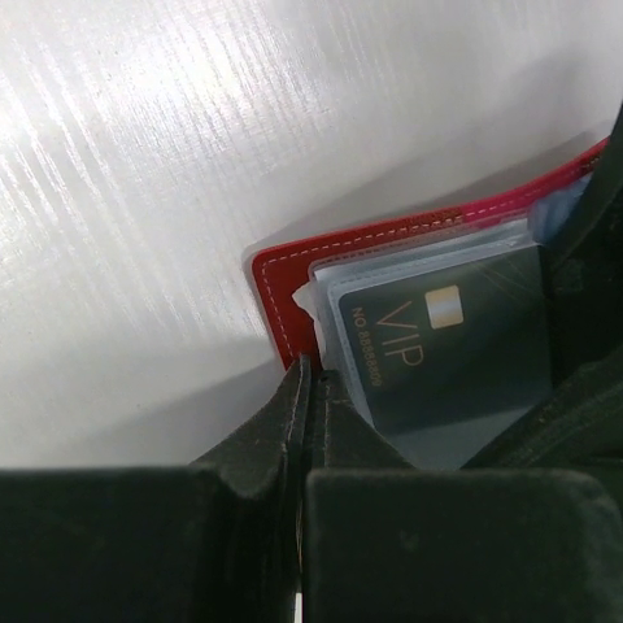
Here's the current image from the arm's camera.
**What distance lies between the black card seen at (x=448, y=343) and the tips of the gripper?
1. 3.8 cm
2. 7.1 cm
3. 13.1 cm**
1.

